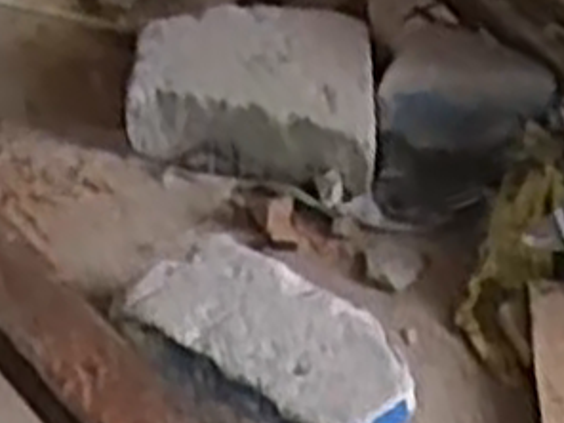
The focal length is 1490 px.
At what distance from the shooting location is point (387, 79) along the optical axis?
1.23m

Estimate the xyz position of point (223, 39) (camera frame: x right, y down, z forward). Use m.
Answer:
(-0.048, -0.144, 1.246)

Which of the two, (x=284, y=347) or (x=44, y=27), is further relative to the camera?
(x=44, y=27)

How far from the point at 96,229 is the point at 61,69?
195 mm

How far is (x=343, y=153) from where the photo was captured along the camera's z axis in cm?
116.0

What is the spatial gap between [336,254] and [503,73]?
22.7cm

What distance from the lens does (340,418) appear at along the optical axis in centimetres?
92.6

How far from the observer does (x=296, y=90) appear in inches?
47.28

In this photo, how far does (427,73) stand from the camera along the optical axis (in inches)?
48.35

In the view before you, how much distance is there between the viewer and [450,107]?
123.0 centimetres

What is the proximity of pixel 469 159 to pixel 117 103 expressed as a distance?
29.8cm

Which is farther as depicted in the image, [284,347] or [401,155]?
[401,155]

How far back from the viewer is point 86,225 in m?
1.16

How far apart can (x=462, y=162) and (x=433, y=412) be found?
11.21 inches

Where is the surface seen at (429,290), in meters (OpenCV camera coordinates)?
(0.110, 0.059, 1.108)

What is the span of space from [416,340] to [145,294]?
0.20 meters

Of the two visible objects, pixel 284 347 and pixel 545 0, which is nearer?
pixel 284 347

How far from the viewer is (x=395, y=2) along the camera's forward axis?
1.43 meters

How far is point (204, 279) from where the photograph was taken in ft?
3.33

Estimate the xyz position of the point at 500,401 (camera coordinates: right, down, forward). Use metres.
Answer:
(0.151, 0.131, 1.026)

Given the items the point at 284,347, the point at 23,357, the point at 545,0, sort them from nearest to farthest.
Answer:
1. the point at 23,357
2. the point at 284,347
3. the point at 545,0

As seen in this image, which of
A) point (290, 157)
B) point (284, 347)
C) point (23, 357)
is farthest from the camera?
point (290, 157)

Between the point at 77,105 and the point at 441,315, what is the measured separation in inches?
14.47
